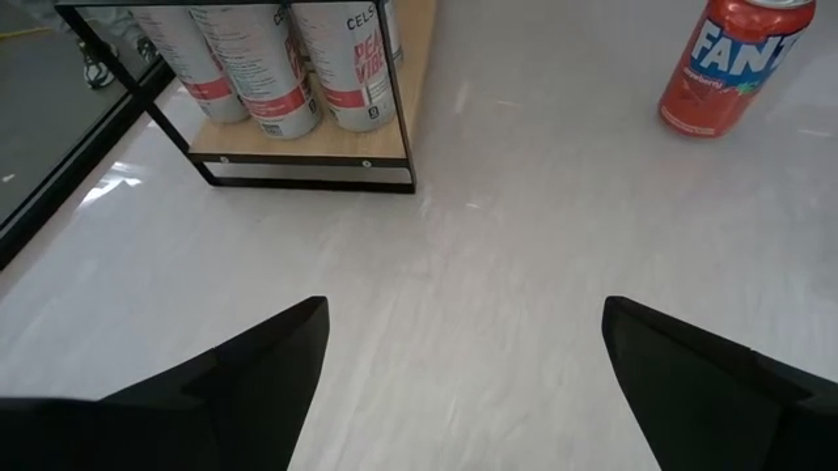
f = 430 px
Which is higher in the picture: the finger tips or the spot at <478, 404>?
The finger tips.
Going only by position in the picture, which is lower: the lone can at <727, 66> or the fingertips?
The fingertips.
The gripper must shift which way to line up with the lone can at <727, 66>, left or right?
Right.
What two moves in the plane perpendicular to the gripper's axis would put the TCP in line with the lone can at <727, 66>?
21.3 cm to the right / 7.0 cm up.
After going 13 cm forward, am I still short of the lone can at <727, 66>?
Yes.
